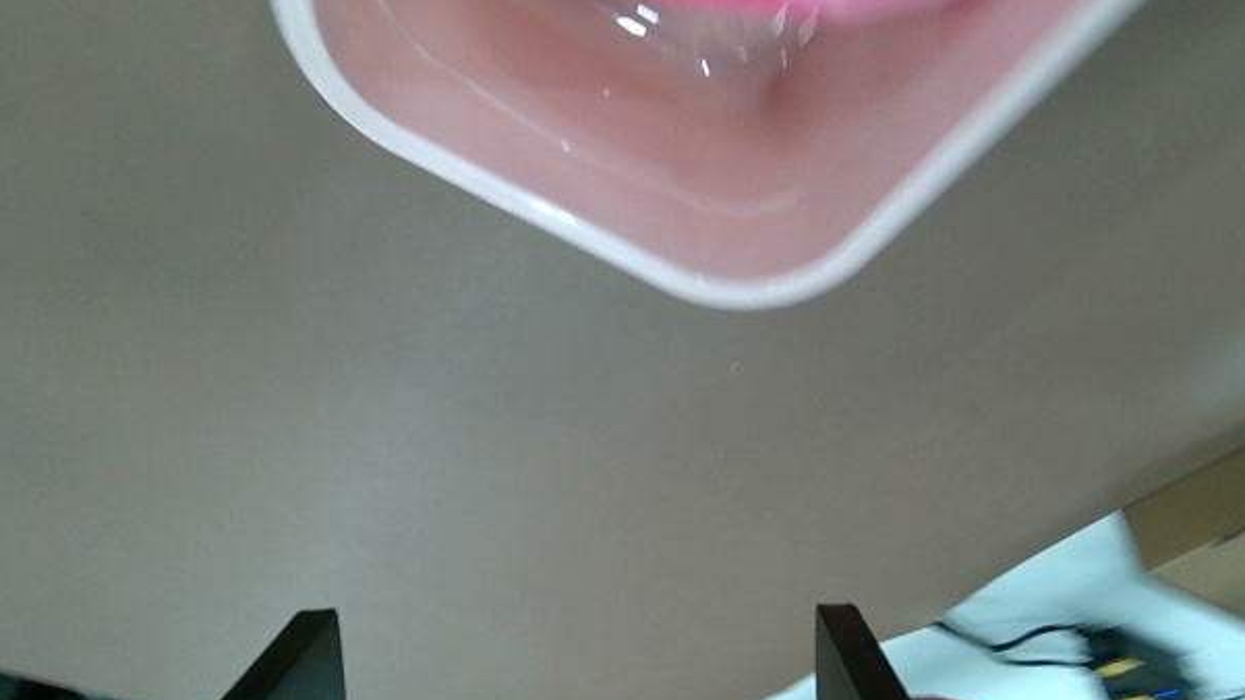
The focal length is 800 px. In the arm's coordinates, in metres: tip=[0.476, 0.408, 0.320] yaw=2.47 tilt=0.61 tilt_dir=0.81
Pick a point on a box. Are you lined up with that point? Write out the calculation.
Box: pixel (589, 222)
Spot straight below the gripper: (640, 28)
Error right in the picture ≈ -0.014 m
Error up in the picture ≈ -0.025 m
Picture right, in the arm's axes = (cos(yaw), sin(yaw)) = (cos(2.47), sin(2.47)) = (-0.783, 0.622)
Picture up, in the arm's axes = (-sin(yaw), cos(yaw)) = (-0.622, -0.783)
Move = error right × picture right + error up × picture up = -0.014 × (-0.783, 0.622) + (-0.025) × (-0.622, -0.783) = (0.027, 0.011) m
Target = tip + move = (0.476, 0.408) + (0.027, 0.011) = (0.503, 0.419) m
Distance to move = √(0.027² + 0.011²) = 0.029 m
Lined up (within 0.02 m)? 0.029 ≥ 0.02, so no
